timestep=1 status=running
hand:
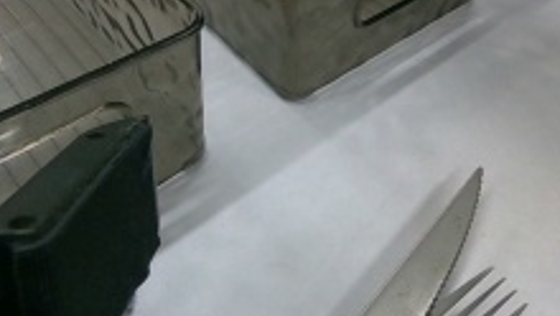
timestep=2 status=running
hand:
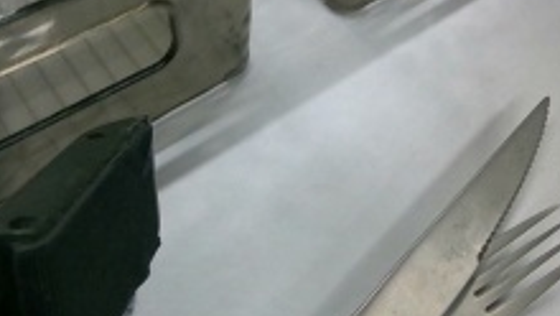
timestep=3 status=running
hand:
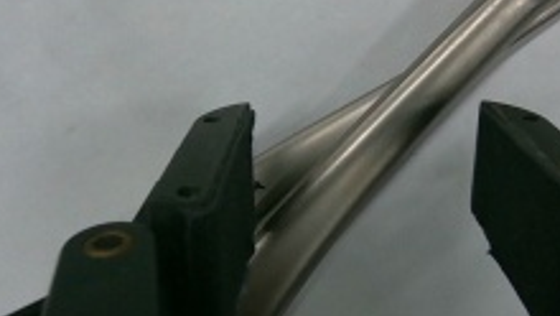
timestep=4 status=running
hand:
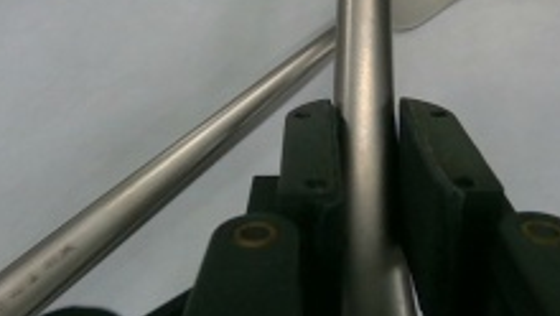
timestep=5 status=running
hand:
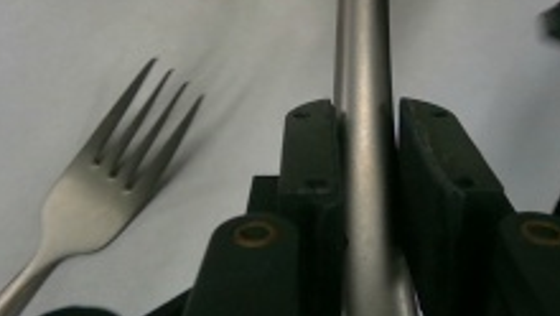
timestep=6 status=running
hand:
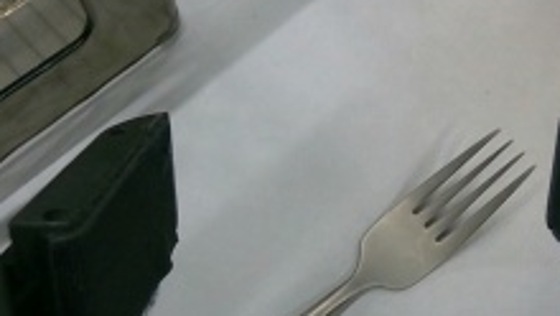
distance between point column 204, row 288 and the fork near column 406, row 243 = 6.7 cm.
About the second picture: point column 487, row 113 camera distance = 21.9 cm.
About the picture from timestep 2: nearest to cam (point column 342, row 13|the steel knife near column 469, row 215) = The steel knife near column 469, row 215.
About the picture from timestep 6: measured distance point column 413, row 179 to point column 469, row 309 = 4.6 cm.
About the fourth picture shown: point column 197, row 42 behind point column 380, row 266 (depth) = 6.1 cm.
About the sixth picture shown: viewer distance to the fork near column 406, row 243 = 18.6 cm.
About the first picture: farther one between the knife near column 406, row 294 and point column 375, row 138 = Point column 375, row 138.
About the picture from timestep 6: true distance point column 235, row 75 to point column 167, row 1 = 3.7 cm.
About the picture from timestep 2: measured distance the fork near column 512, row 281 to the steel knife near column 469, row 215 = 2.7 cm.
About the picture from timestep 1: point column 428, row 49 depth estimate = 29.2 cm.
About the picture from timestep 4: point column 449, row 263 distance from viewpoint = 6.6 cm.
